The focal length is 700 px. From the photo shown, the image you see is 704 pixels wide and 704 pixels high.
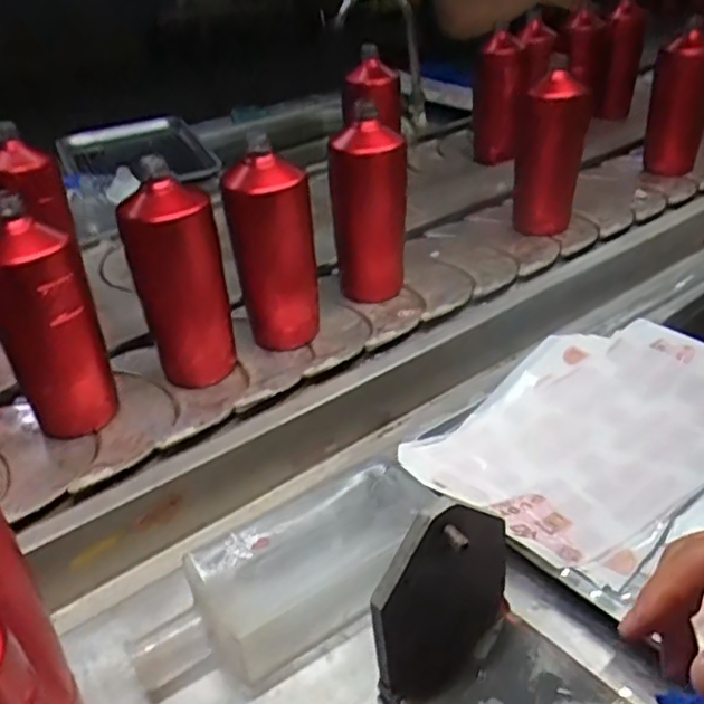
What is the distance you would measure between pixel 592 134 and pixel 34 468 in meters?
1.025

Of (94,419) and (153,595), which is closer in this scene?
(153,595)

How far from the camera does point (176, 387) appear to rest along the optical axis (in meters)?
0.672

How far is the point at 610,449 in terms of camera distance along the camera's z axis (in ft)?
1.919

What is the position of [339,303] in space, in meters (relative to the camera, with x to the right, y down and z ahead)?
(-0.014, -0.054, 0.767)

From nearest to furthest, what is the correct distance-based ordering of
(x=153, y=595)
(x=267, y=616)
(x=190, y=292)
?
1. (x=267, y=616)
2. (x=153, y=595)
3. (x=190, y=292)

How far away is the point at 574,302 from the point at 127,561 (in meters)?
0.548

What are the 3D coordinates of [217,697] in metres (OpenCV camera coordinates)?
(-0.084, 0.216, 0.434)

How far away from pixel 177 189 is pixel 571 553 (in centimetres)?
42.1

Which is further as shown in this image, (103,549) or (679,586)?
(103,549)

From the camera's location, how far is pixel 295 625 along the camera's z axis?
1.449 feet

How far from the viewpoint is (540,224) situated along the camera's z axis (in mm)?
890

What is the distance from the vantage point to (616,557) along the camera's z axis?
0.487m

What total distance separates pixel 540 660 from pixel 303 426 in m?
0.272

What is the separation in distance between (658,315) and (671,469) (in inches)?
11.17

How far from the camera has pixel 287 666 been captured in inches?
17.47

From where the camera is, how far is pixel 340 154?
69.9 centimetres

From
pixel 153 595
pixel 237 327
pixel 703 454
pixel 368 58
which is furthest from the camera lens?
pixel 368 58

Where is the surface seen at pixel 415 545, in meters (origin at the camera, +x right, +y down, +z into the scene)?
(0.034, 0.104, 0.374)

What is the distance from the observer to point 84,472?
1.906 ft

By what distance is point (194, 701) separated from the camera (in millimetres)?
435

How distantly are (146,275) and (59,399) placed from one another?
130 mm

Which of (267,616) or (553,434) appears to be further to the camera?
(553,434)
